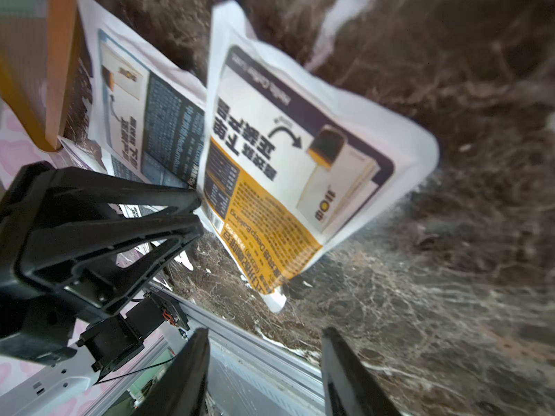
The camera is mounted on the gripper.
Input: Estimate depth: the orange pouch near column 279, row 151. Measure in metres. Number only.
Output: 0.096
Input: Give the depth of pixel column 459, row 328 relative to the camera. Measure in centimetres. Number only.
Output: 10.9
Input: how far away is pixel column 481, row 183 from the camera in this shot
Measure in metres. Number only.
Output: 0.079
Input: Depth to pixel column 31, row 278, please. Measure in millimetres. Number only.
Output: 102
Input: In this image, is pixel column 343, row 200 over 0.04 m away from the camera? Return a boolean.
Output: true
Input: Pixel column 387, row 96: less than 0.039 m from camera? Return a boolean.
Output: false
